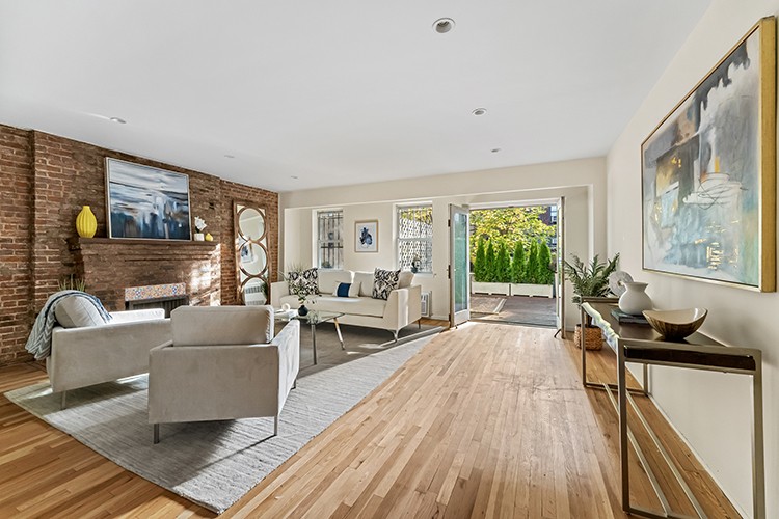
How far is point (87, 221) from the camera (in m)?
3.871
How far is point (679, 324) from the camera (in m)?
1.646
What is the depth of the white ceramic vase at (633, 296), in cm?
217.2
